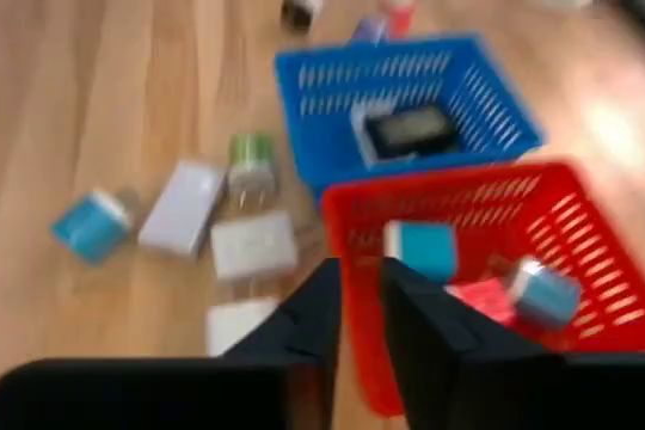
[request] Does the distance between the small blue block at (421, 243) and the gripper's forward line exceed 3.7 centimetres?
A) Yes B) No
[reply] A
[request] With a reach of 10 centimetres from the fingertips, would the gripper be unable to touch the white charger block at (253, 244) without moving the arm?
A) Yes B) No
[reply] A
